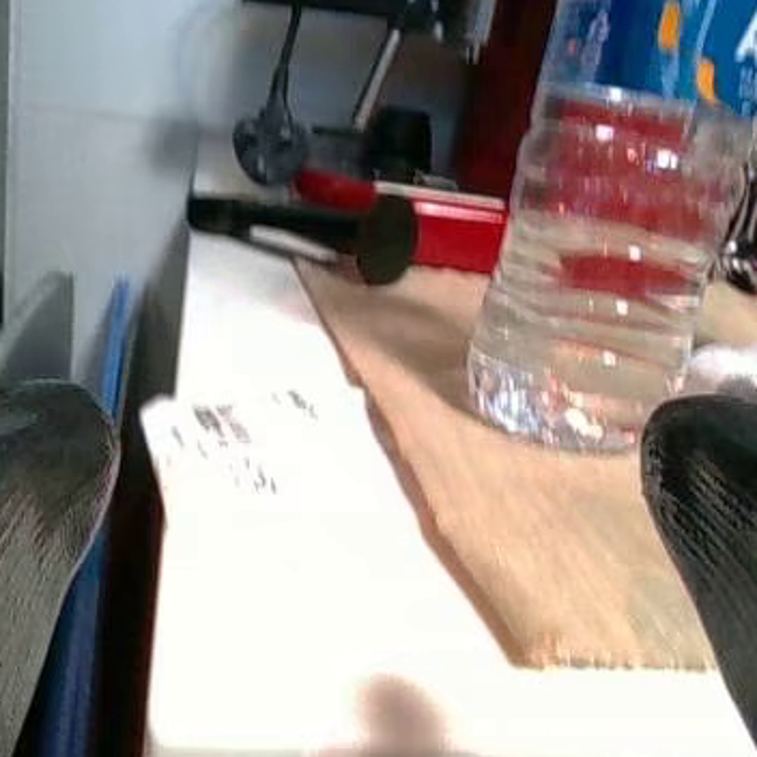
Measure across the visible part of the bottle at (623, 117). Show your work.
Actual size ≈ 5.9 cm
Endpoints: (536, 95), (753, 150)
Size in pixels = sqrt((753 - 536)^2 + (150 - 95)^2) = 224 px
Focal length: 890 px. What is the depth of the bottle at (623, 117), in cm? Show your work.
Distance = focal length * actual size / size in pixels = 890 * 5.9 / 224 = 23.4 cm
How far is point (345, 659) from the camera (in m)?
0.163
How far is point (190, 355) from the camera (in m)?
0.305
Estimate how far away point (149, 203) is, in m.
0.696
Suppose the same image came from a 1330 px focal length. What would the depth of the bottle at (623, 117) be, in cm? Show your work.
Distance = focal length * actual size / size in pixels = 1330 * 5.9 / 224 = 35.0 cm
